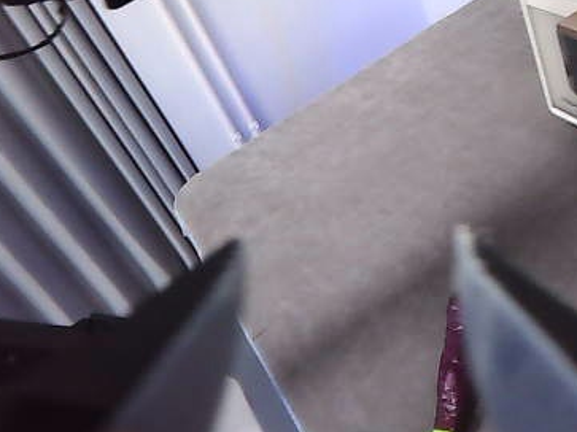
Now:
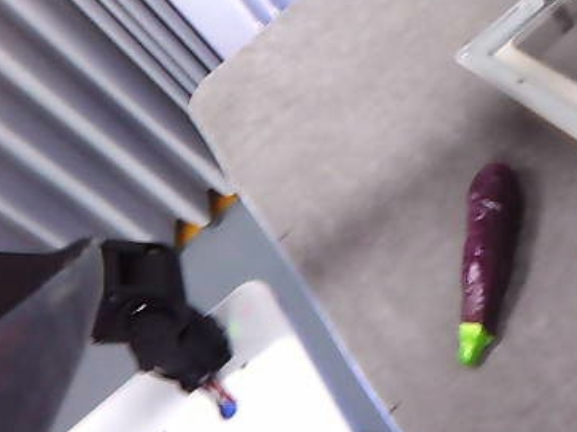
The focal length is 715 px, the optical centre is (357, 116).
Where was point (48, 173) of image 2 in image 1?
[1, 262]
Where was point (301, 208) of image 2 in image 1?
[280, 309]
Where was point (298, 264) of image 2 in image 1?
[271, 362]
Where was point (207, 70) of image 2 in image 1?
[184, 178]
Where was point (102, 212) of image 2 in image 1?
[47, 309]
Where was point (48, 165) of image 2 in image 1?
[3, 253]
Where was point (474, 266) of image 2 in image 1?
[450, 374]
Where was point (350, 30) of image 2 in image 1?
[341, 148]
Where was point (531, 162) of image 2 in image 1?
hidden
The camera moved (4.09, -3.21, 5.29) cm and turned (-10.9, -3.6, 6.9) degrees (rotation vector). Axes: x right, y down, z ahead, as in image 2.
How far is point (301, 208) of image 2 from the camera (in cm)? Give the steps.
Same point in image 1: (280, 309)
Lens distortion: small
Corrected for the turn = (280, 309) rotated by (10.9, 3.6, -6.9) degrees = (342, 173)
Disparity in x = 342 - 301 = 41 px
Pixels from centre = 342 - 357 = -15 px
Depth = (focal length * move right - pixels from centre * move ahead) / disparity = (715 * 4.09 - (-15) * 5.29) / 41 = (2924.35 - (-79.35)) / 41 = 3003.7 / 41 = 73.3 cm
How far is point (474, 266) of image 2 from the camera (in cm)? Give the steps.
Same point in image 1: (450, 374)
Lens distortion: small
Corrected for the turn = (450, 374) rotated by (10.9, 3.6, -6.9) degrees = (512, 216)
Disparity in y = 216 - 266 = -50 px
Pixels from centre = 216 - 116 = 100 px
Depth = (focal length * move down - pixels from centre * move ahead) / disparity = (715 * (-3.21) - 100 * 5.29) / (-50) = (-2295.15 - 529) / (-50) = -2824.15 / (-50) = 56.5 cm
